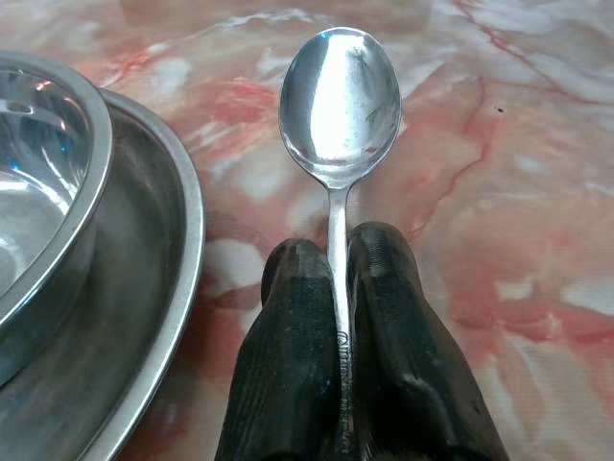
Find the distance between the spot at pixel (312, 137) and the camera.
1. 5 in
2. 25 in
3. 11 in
1. 5 in
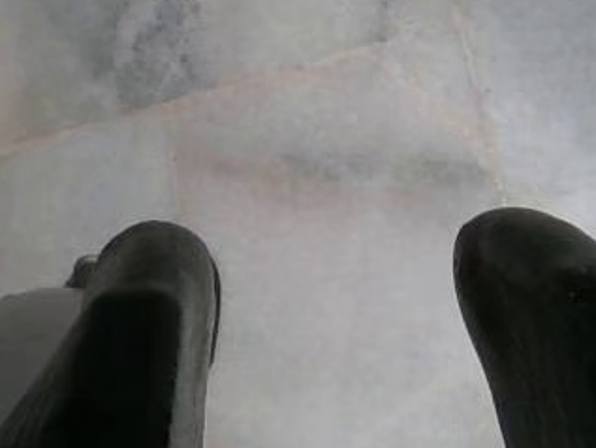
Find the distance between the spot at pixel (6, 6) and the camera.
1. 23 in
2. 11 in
1. 23 in
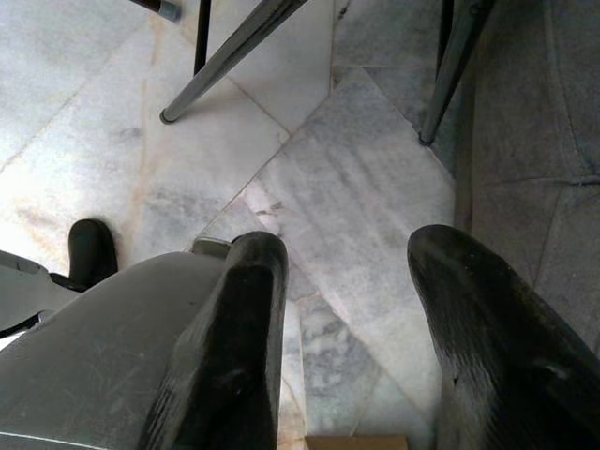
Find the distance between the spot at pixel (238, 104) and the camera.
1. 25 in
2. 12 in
1. 25 in
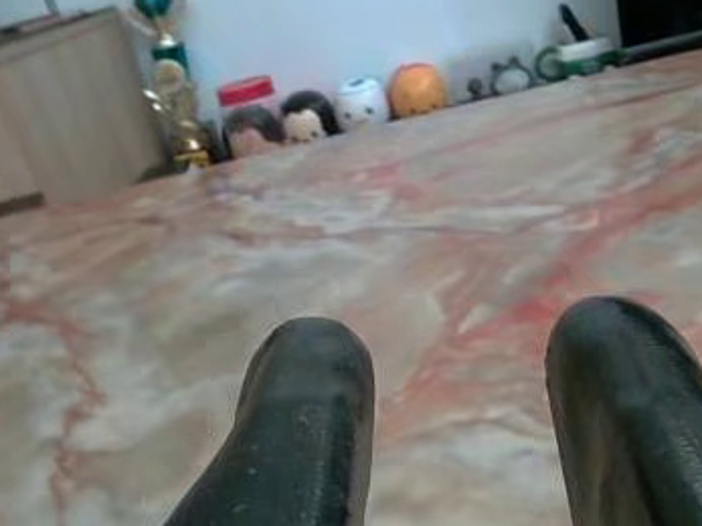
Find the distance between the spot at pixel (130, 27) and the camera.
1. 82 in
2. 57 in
2. 57 in
